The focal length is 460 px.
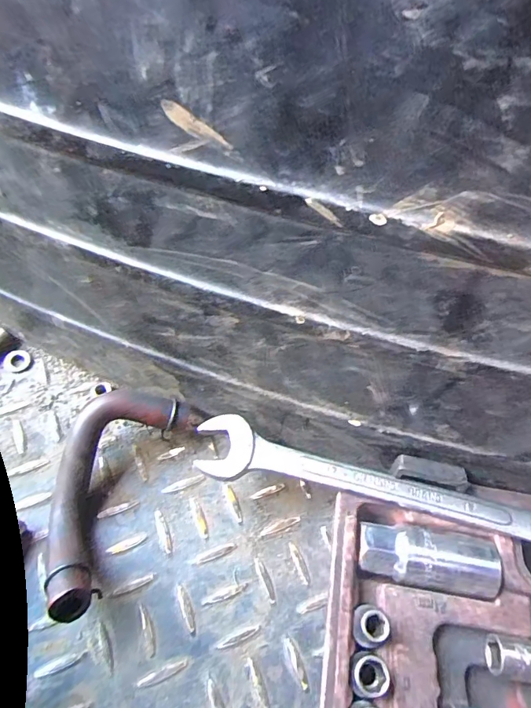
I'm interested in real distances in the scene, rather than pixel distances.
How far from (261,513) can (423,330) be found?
0.143 metres

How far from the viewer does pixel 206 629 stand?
22.3cm

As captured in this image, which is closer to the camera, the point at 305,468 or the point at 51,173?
the point at 51,173

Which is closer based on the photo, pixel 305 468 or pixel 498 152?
pixel 498 152

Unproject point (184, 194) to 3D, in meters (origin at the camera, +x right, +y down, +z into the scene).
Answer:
(-0.028, -0.054, 0.156)

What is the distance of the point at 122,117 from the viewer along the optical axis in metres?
0.143

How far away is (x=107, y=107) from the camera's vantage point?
14.2cm

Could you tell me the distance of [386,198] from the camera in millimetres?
134

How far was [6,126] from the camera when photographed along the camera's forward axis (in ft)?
0.529

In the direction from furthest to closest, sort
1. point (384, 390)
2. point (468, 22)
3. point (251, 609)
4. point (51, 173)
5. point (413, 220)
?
point (251, 609) > point (384, 390) > point (51, 173) > point (413, 220) > point (468, 22)

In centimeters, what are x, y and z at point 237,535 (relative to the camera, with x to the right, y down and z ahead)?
(-1.5, 9.8, 24.6)

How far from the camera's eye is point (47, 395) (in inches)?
11.21

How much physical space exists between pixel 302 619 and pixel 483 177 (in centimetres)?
21.2

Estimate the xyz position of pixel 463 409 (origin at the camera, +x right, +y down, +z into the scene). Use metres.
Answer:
(0.085, 0.024, 0.197)

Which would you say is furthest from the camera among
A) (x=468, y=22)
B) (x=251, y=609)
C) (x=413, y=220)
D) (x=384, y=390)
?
(x=251, y=609)

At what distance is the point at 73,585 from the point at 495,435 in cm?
19.3

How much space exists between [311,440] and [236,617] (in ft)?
0.313

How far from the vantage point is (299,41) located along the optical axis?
113 millimetres

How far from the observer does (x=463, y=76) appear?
0.108 meters

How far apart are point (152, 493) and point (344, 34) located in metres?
0.228

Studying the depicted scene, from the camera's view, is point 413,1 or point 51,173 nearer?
point 413,1

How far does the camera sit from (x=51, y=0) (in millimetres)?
125
